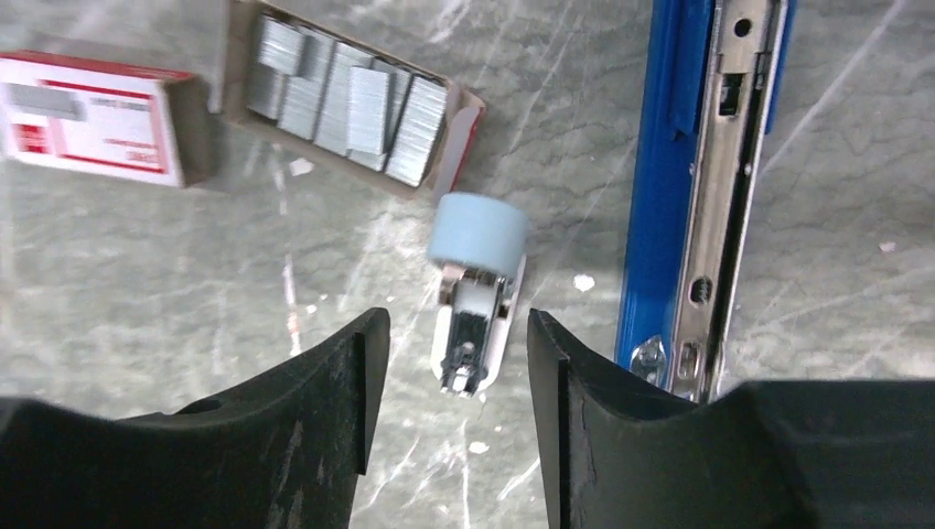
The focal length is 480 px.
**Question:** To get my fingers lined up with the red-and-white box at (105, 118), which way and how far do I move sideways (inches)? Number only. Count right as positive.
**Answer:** -4.8

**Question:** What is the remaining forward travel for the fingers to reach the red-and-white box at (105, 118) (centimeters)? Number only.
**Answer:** 6.1

